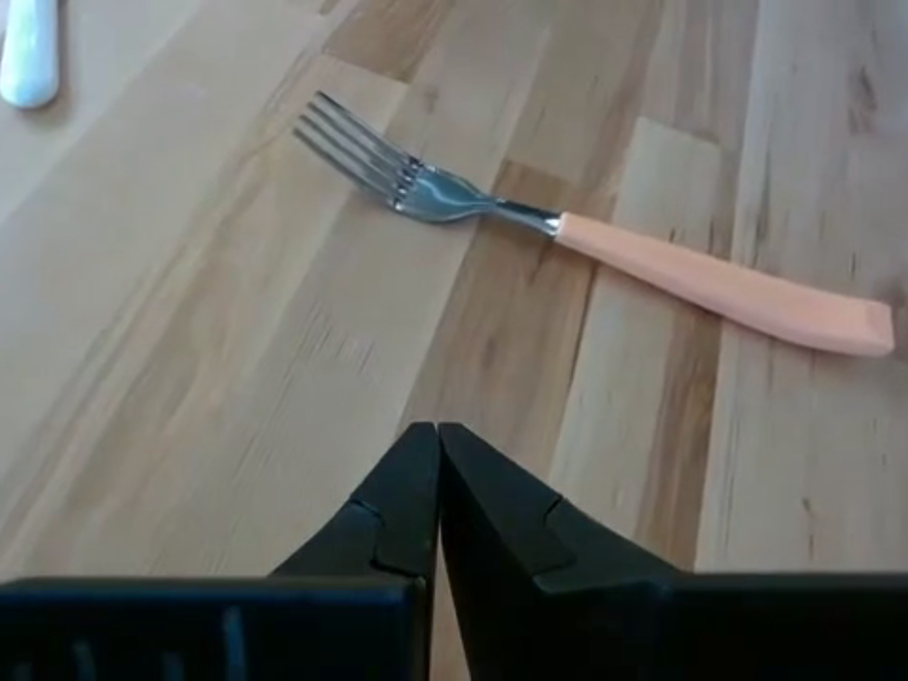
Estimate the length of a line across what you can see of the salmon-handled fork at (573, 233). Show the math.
Actual size ≈ 21.0 cm
Edges: (296, 129), (889, 351)
Size in the image = sqrt((889 - 296)^2 + (351 - 129)^2) = 633 px
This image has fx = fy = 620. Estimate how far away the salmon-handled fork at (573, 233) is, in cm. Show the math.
Depth = focal length * actual size / size in the image = 620 * 21.0 / 633 = 20.6 cm
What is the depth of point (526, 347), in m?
0.191
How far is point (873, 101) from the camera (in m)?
0.273
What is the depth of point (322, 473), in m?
0.164
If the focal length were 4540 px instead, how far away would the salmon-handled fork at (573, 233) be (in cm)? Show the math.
Depth = focal length * actual size / size in the image = 4540 * 21.0 / 633 = 150.6 cm
